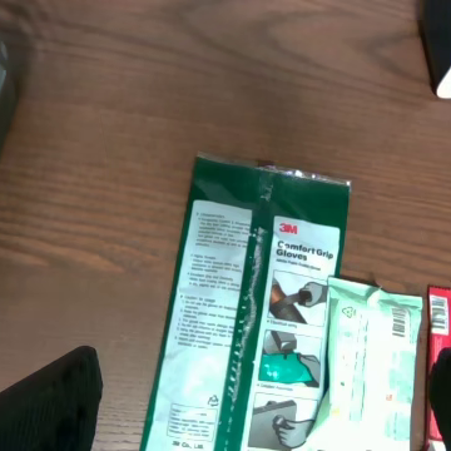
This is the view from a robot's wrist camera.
Question: How much further along its pointing direction must the tool tip go to reach the level of the red packet at [444, 298]?
A. 0.114 m
B. 0.427 m
C. 0.059 m
D. 0.221 m
Answer: D.

Question: left or right of the gripper, the red packet at [444, 298]?
A. left
B. right
Answer: B.

